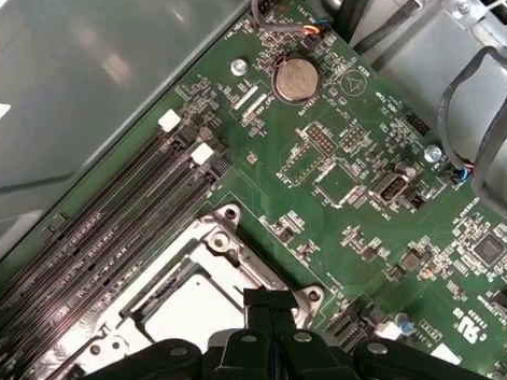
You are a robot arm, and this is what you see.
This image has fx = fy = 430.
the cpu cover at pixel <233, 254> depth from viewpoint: 0.199m
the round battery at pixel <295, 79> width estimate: 0.021m
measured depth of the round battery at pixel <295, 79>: 0.197m
